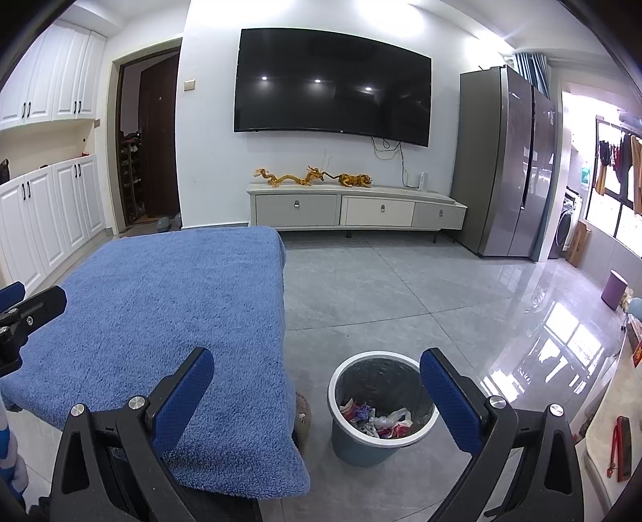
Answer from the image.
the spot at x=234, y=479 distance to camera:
15.7 cm.
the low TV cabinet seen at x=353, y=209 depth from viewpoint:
168.7 cm.
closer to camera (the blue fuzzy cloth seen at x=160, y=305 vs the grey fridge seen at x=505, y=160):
The blue fuzzy cloth.
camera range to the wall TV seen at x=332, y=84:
135.8 cm.
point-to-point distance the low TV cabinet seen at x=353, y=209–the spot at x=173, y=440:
174.3 cm.
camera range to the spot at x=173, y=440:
6.5 cm.
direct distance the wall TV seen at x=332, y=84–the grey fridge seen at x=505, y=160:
143.7 cm.
